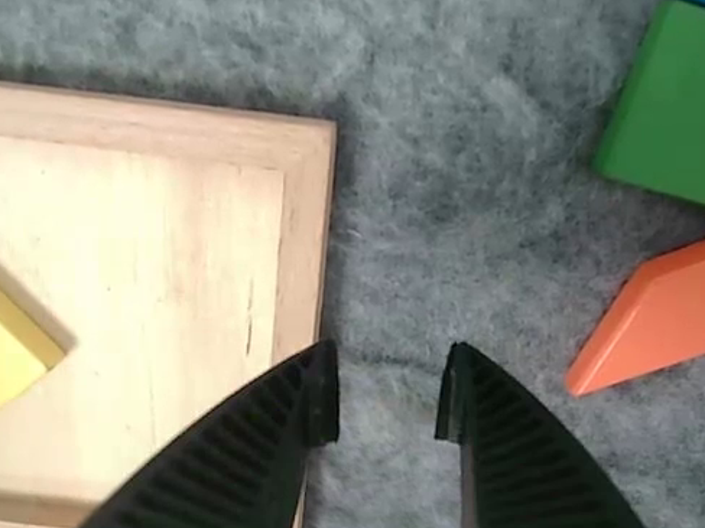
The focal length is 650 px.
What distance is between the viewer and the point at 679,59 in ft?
0.408

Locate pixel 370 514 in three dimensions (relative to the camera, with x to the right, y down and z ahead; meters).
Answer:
(0.005, 0.069, 0.179)

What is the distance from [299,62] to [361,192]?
3.1cm

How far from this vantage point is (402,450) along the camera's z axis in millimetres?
171

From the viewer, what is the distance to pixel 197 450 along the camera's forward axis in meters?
0.098

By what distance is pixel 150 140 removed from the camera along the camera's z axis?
138 mm

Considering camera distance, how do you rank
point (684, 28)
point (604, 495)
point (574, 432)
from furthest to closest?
point (574, 432) → point (684, 28) → point (604, 495)

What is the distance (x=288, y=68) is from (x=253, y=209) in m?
0.032

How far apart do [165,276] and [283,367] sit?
5.1 centimetres

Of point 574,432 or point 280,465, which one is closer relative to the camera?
point 280,465

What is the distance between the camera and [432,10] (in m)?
0.134

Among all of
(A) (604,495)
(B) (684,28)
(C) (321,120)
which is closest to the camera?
(A) (604,495)

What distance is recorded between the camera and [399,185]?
146 mm

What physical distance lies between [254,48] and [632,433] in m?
0.131

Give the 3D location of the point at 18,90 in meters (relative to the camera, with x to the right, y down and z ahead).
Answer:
(-0.067, -0.035, 0.136)

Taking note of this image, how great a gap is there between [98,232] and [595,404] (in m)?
0.128

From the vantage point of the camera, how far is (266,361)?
0.163 meters

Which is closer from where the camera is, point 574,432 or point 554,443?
point 554,443

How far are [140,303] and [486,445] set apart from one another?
9.4 cm

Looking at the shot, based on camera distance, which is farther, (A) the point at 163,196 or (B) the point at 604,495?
(A) the point at 163,196

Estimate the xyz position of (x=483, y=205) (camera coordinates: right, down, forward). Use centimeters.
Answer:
(3.0, -1.3, 14.6)

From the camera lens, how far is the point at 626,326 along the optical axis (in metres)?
0.146

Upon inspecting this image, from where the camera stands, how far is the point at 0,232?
0.510 ft
